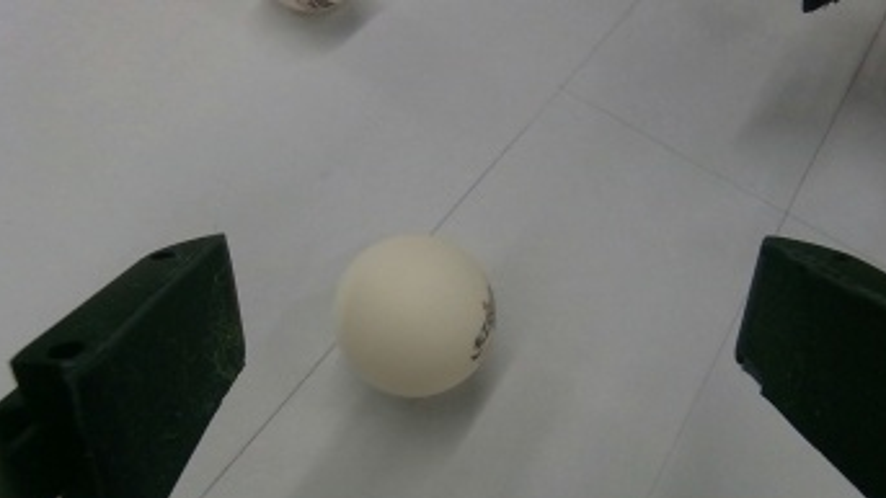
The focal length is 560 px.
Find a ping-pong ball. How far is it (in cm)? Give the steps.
Position in the image: (414, 292)
Endpoints: (415, 236), (415, 396)
Apparent span = 396 - 236 = 160 px
Real span: about 3.8 cm
Distance = focal length * real span / apparent span = 560 * 3.8 / 160 = 13.3 cm
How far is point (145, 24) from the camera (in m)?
0.21
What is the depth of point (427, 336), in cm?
12.5
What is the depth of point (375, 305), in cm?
12.6
